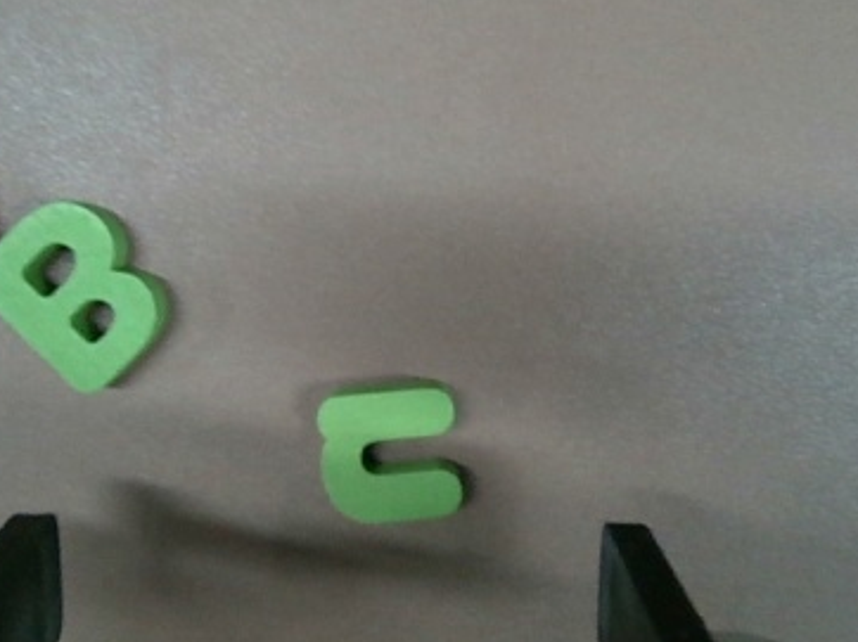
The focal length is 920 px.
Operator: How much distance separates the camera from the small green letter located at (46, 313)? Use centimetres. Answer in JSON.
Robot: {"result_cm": 16.3}
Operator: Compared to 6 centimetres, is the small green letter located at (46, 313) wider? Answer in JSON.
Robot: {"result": false}
